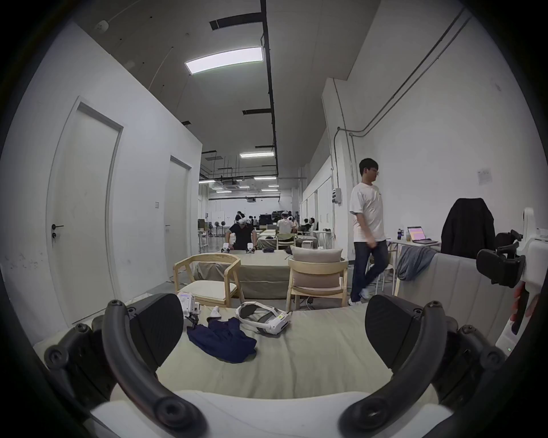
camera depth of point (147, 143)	179.0 centimetres
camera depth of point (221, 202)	808.6 centimetres
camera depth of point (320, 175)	581.5 centimetres
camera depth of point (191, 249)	328.1 centimetres
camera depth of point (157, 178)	215.0 centimetres
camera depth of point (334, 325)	72.7 centimetres
